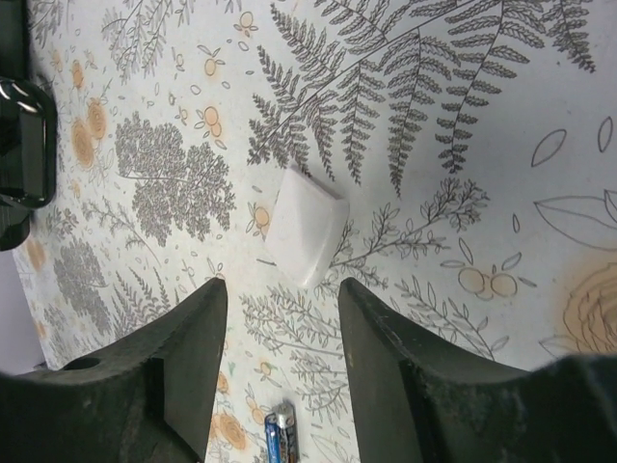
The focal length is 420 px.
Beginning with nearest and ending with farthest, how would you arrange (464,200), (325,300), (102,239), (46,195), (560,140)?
(560,140) < (464,200) < (325,300) < (102,239) < (46,195)

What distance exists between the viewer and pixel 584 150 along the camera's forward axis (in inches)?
4.68

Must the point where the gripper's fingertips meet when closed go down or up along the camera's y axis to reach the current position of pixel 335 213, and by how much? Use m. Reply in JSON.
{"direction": "up", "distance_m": 0.027}

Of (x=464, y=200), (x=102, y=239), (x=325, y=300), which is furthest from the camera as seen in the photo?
(x=102, y=239)

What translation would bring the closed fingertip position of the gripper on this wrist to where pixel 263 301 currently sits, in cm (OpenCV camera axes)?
(-1.5, 1.8, 7.9)

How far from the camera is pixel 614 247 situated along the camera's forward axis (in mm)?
120

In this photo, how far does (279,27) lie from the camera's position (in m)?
0.175

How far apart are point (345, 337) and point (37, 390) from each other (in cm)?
10.4

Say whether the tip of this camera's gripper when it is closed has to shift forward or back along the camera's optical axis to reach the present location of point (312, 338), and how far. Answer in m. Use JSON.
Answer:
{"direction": "forward", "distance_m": 0.061}

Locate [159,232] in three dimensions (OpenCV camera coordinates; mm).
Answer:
(-104, 1, 284)

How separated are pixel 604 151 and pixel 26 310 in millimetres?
847

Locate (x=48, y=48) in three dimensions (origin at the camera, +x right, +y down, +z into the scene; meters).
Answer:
(-0.215, -0.151, 0.330)

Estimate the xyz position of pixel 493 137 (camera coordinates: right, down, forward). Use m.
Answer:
(0.057, -0.029, 0.133)

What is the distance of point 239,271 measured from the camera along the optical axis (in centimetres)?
23.6

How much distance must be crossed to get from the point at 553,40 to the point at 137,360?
131mm

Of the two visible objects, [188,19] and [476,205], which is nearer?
[476,205]

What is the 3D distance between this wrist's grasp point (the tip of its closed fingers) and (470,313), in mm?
68

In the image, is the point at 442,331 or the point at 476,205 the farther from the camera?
the point at 442,331

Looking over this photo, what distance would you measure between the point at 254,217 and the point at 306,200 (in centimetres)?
4.1

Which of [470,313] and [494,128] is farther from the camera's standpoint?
[470,313]

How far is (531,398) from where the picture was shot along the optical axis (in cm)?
4.1

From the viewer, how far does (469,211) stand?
14.3 cm

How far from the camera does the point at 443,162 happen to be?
0.145 metres

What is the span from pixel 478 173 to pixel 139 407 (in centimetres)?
12.0

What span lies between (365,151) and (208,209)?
0.368ft

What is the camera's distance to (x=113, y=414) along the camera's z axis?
0.053 m

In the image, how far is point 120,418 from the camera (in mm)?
55
